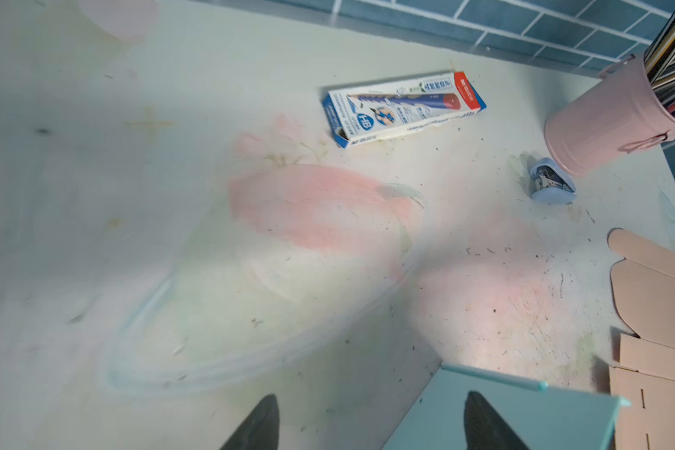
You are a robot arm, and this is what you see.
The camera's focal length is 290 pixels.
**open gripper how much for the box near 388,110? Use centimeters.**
5.5 cm.

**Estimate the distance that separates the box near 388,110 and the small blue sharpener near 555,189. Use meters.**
0.221 m.

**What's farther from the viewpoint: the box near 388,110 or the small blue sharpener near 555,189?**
The small blue sharpener.

